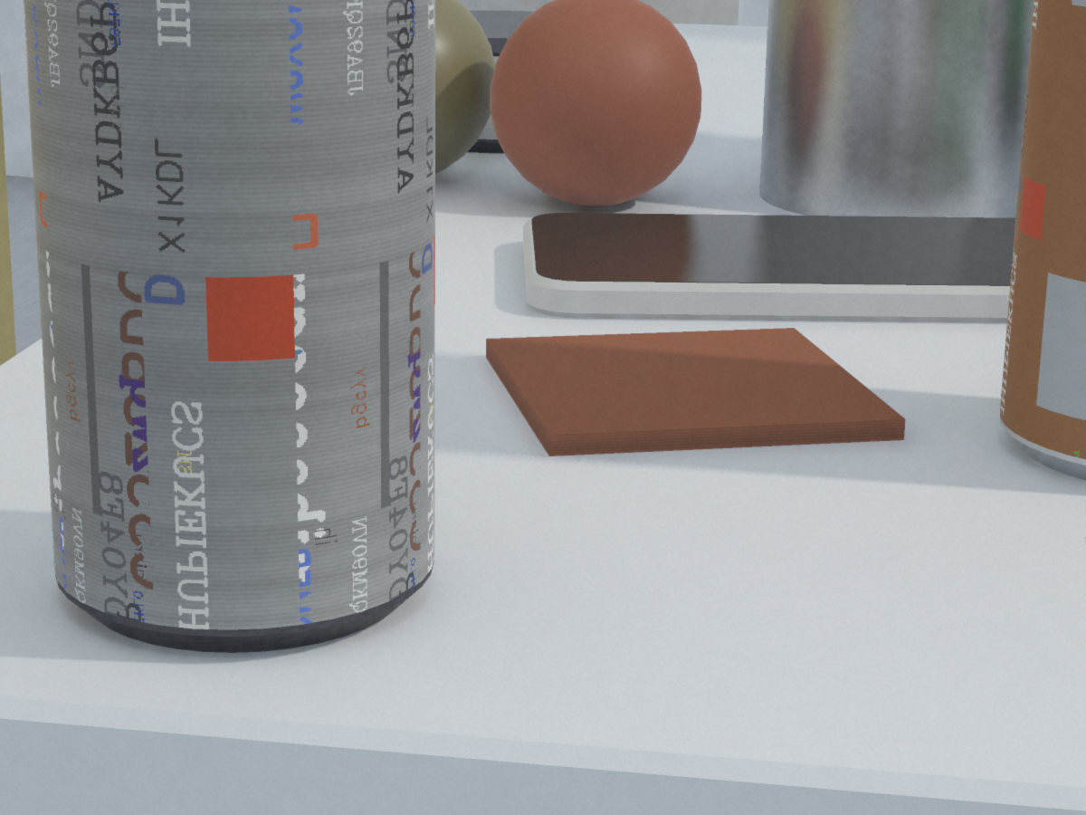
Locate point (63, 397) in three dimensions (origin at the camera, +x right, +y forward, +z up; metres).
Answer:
(-0.063, 0.275, 0.001)

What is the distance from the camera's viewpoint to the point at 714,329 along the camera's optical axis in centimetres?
44.5

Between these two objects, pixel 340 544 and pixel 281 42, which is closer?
pixel 281 42

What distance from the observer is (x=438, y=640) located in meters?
0.283

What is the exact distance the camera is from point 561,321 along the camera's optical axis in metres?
0.449

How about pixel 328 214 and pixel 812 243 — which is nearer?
pixel 328 214

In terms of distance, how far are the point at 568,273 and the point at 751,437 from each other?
10.0 centimetres

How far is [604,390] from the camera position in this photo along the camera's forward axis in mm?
385

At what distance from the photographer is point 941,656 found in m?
0.281

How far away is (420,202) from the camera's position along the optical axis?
0.275 meters

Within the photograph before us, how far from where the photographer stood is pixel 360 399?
27.1 cm

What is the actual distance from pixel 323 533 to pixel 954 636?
0.286ft

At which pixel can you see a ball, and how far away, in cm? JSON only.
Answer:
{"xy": [595, 100], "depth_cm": 53.5}

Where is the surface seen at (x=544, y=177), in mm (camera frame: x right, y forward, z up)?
(0, 552, 60)

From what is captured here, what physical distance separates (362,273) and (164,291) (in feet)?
0.082

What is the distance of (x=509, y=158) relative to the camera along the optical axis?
559mm

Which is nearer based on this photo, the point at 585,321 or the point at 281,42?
the point at 281,42

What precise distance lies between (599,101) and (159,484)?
0.288 m
